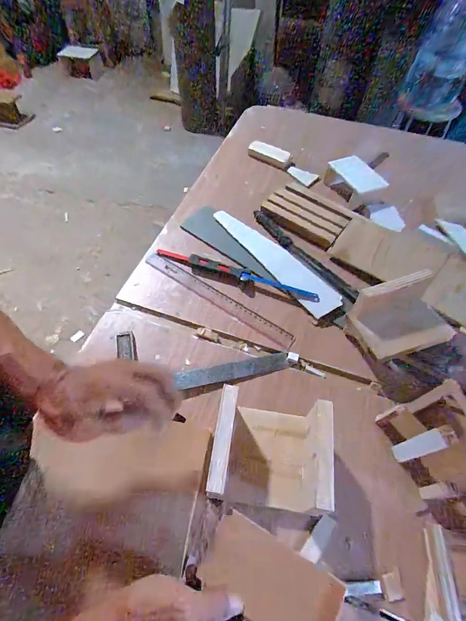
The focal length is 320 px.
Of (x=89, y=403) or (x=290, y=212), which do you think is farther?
(x=290, y=212)

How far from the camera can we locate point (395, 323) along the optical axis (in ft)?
1.57

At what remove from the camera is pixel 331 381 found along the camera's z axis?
1.583ft

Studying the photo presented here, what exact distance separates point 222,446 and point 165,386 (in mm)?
101

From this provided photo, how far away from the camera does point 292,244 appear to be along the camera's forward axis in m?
0.62

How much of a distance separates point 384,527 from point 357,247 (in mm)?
442

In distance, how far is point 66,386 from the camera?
0.968 feet

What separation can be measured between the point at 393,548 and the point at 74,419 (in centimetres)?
38.5

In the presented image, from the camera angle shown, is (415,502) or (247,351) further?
(247,351)

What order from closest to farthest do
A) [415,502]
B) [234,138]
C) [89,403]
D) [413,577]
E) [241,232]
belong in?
[89,403], [413,577], [415,502], [241,232], [234,138]

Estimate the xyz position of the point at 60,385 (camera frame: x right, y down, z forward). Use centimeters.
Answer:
(-15.9, 6.9, 29.7)

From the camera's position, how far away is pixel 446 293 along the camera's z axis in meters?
0.52

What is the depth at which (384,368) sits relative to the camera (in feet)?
1.58

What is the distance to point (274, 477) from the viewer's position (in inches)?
15.48

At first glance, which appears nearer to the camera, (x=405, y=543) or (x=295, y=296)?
(x=405, y=543)

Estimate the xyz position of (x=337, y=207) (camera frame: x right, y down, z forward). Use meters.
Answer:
(0.216, -0.213, 0.666)

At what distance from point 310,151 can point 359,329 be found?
51.5cm

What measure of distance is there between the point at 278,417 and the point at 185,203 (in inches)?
19.44

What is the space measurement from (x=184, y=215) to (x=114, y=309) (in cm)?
25.9

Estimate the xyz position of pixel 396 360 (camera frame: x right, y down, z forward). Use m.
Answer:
(0.244, 0.074, 0.481)

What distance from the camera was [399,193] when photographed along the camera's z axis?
0.67 meters

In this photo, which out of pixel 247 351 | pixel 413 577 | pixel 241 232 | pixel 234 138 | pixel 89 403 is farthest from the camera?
pixel 234 138

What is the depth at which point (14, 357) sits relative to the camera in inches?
12.02
